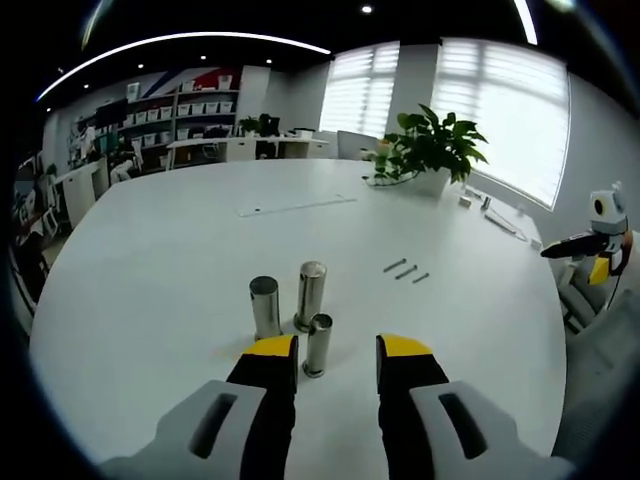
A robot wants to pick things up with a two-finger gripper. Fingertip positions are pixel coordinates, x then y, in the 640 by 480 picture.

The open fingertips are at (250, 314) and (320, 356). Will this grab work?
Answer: No

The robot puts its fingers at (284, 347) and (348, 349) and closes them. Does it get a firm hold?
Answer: Yes

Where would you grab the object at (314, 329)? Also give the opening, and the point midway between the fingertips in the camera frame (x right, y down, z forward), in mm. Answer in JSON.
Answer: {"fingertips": [[289, 347], [343, 346]], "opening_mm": 36, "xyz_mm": [-11, 68, 129]}

